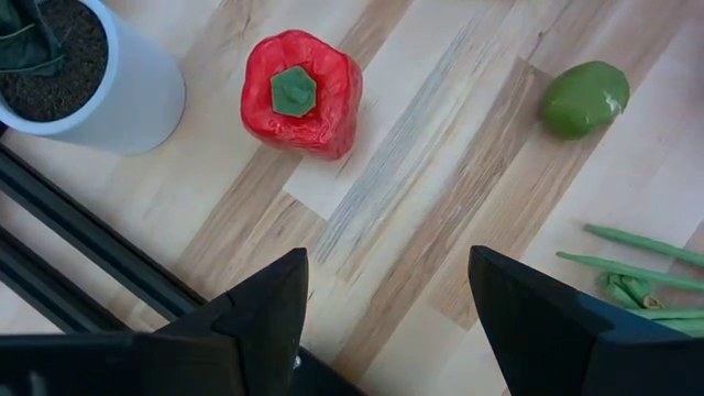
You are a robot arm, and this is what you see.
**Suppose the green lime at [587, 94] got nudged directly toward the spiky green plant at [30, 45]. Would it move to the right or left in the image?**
left

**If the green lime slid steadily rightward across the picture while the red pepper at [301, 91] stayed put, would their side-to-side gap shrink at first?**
no

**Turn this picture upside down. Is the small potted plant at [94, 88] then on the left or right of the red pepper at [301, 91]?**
right

